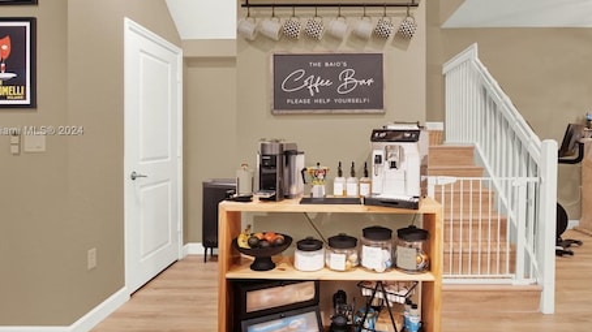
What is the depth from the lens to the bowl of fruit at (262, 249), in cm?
201.4
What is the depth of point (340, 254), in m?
2.018
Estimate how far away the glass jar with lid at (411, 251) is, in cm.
198.4
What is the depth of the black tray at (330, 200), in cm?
204.5
